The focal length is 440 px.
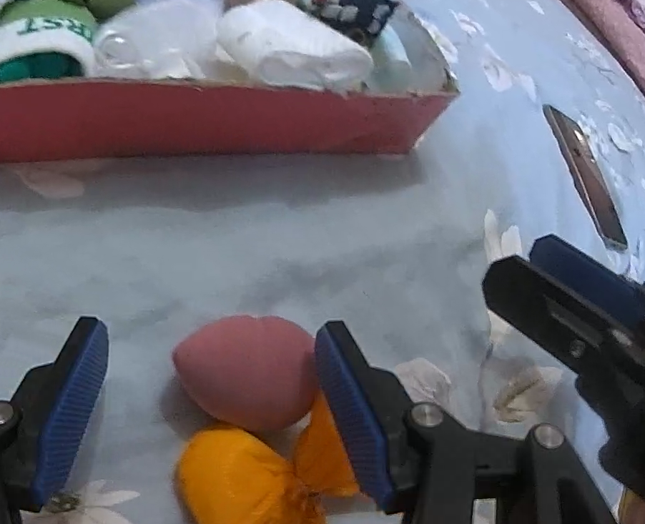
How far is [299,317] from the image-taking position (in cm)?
17.3

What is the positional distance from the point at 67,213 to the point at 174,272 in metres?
0.05

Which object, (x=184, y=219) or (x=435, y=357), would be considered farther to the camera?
(x=435, y=357)

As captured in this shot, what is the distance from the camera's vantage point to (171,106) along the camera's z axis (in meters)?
0.14

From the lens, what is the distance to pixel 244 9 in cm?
18.5

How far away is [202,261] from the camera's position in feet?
0.53

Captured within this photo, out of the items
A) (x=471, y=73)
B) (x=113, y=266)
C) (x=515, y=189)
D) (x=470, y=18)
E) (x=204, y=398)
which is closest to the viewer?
(x=204, y=398)

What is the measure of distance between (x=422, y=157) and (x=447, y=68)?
0.06m

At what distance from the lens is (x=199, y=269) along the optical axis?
160 mm

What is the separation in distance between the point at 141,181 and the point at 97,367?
8.8 cm

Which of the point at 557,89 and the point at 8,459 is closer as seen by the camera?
the point at 8,459

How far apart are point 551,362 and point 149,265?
0.703 ft

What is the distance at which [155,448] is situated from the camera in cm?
12.7

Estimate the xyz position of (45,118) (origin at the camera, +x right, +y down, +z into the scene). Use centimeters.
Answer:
(-9.5, -5.0, 12.4)

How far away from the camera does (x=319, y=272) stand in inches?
7.28

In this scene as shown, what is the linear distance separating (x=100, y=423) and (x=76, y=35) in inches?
5.70

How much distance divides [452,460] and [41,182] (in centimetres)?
16.4

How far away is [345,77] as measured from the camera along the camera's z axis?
164 millimetres

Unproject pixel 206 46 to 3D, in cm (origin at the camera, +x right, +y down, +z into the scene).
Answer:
(-5.0, -10.0, 17.9)

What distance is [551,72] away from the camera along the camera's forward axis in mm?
511

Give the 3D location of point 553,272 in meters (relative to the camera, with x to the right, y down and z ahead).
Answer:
(0.103, 0.007, 0.174)

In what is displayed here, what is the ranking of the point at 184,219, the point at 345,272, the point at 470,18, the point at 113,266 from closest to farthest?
the point at 113,266
the point at 184,219
the point at 345,272
the point at 470,18

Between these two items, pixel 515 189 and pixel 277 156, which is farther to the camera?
pixel 515 189
